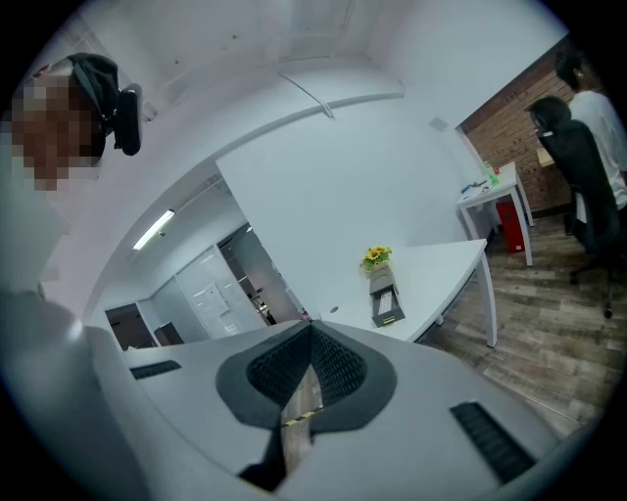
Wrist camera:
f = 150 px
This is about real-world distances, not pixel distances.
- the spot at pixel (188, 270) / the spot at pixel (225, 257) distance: 0.99 meters
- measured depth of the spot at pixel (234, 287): 2.91 meters
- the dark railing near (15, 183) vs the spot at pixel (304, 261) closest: not in view
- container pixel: (386, 299)
